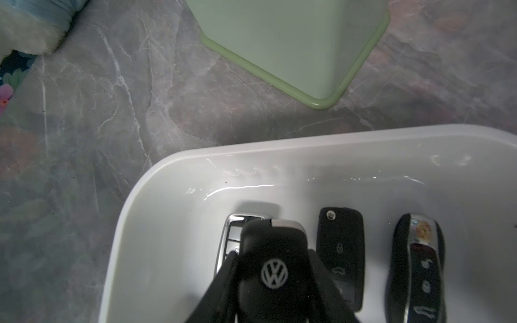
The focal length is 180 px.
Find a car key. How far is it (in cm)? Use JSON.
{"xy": [272, 268], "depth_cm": 7.1}
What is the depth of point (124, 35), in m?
0.27
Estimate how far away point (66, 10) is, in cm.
28.5
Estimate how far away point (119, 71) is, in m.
0.25
